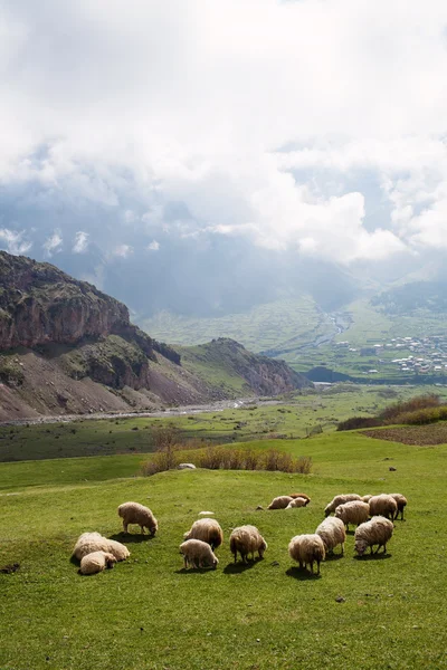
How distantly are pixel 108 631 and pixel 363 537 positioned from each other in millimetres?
12743

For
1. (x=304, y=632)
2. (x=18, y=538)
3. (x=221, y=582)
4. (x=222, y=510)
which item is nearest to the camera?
(x=304, y=632)

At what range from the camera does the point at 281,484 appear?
4534cm

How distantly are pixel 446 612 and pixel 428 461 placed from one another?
46069 mm

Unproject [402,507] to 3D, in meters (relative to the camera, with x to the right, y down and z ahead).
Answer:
(11.23, 10.81, 30.47)

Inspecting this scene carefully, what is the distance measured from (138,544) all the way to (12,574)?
20.5 feet

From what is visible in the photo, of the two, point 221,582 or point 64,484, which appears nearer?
point 221,582

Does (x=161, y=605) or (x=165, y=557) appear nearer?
(x=161, y=605)

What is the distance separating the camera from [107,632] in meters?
16.5

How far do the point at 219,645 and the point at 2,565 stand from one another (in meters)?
12.3

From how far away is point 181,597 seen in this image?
1916cm

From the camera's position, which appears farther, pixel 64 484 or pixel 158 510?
pixel 64 484

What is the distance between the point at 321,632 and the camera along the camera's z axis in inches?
619

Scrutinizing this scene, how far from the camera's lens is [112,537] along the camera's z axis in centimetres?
2692

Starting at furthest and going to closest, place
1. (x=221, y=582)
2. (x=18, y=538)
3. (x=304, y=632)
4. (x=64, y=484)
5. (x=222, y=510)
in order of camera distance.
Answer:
(x=64, y=484), (x=222, y=510), (x=18, y=538), (x=221, y=582), (x=304, y=632)

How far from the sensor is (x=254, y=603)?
60.1 feet

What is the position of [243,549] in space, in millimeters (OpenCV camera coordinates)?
(913, 10046, 22719)

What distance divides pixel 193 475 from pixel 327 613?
109 ft

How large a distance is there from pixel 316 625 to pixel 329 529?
7.60 m

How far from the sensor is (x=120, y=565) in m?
23.0

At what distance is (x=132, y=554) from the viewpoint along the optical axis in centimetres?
2419

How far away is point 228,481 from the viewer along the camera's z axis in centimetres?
4547

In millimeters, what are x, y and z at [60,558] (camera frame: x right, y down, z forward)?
(-7797, 10744, 23328)
